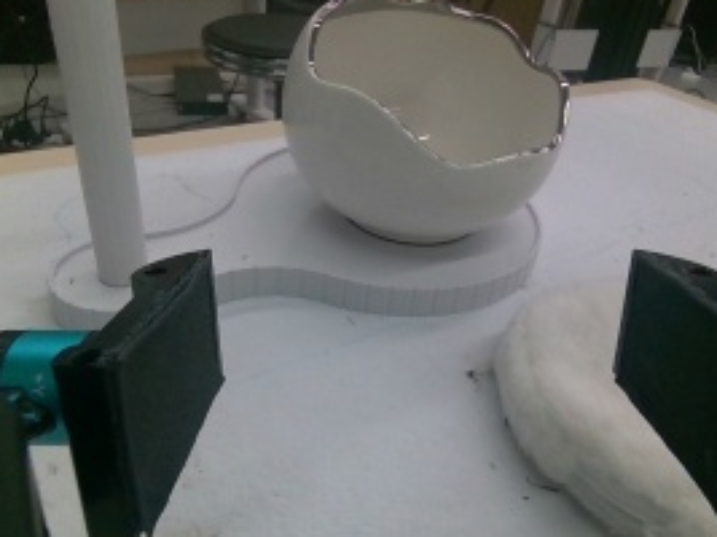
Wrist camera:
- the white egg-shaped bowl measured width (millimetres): 123
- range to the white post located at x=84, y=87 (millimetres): 193
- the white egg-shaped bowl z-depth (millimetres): 333
